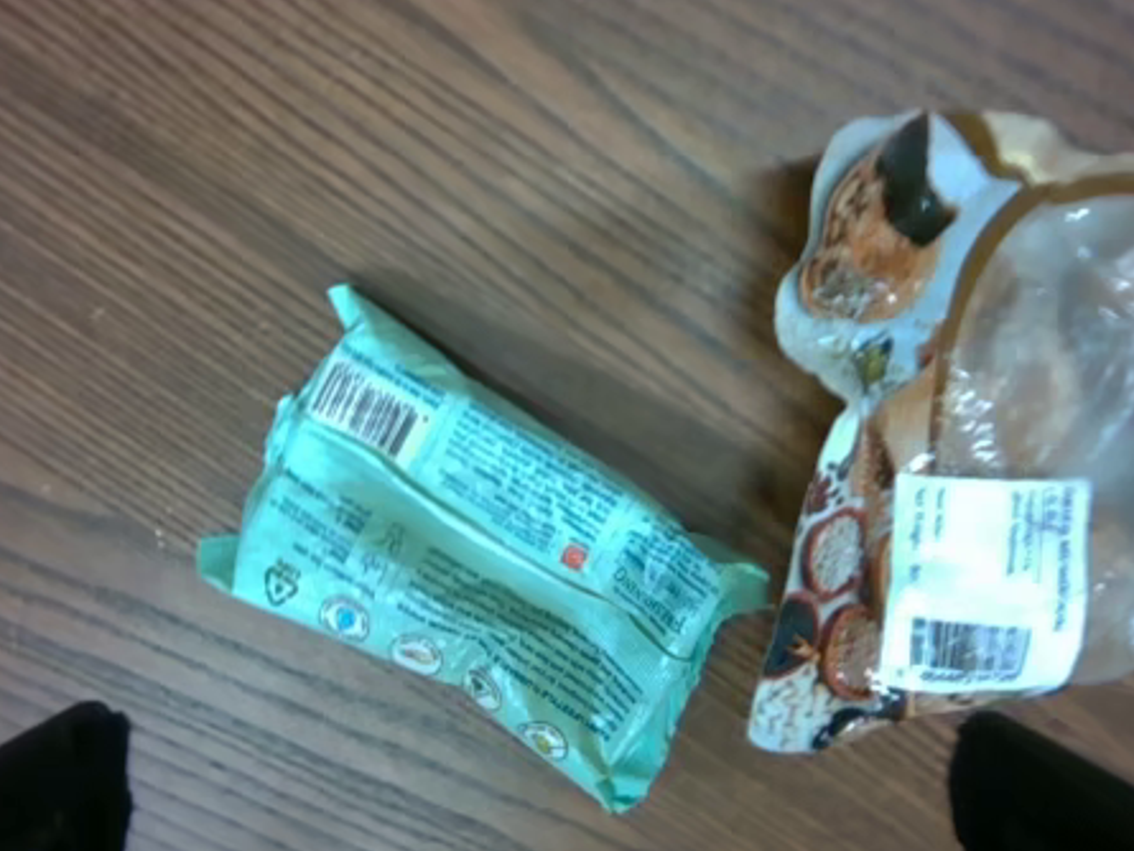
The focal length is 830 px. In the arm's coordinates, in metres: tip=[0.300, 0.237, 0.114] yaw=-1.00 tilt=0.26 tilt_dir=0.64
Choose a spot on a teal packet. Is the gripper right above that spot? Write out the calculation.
Teal packet: pixel (447, 541)
Going straight down, the gripper lands at: (570, 524)
Offset right in the picture ≈ -0.029 m
Offset up in the picture ≈ -0.005 m
Picture right, in the arm's axes = (cos(yaw), sin(yaw)) = (cos(-1.00), sin(-1.00)) = (0.540, -0.841)
Picture up, in the arm's axes = (-sin(yaw), cos(yaw)) = (0.841, 0.540)
Move = offset right × picture right + offset up × picture up = -0.029 × (0.540, -0.841) + (-0.005) × (0.841, 0.540) = (-0.020, 0.022) m
Goal = tip + move = (0.300, 0.237) + (-0.020, 0.022) = (0.280, 0.259) m
Distance to move = √((-0.020)² + 0.022²) = 0.030 m
Lined up (within 0.02 m)? 0.030 ≥ 0.02, so no
